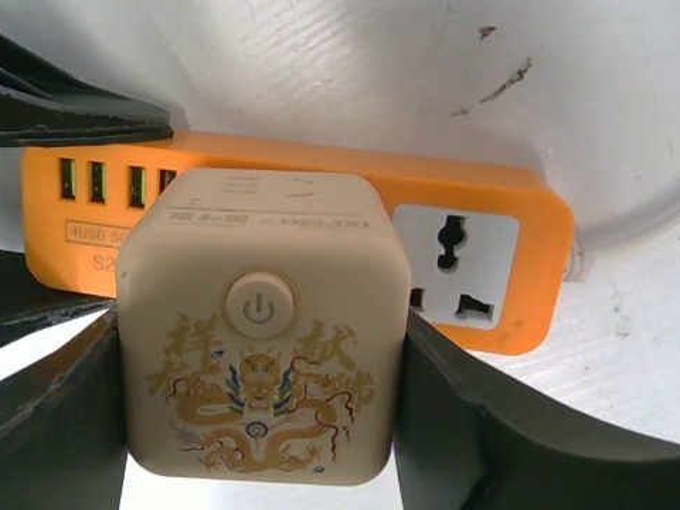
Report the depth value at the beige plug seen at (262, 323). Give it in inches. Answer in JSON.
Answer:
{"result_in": 4.3}
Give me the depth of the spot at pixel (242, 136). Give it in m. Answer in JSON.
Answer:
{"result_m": 0.196}
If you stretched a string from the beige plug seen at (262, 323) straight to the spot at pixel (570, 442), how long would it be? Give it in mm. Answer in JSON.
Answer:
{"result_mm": 56}
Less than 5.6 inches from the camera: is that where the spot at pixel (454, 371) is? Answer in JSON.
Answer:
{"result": true}
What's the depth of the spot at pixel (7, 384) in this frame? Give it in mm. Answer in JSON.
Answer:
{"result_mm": 89}
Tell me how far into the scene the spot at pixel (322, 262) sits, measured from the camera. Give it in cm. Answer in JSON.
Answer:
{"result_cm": 10.9}
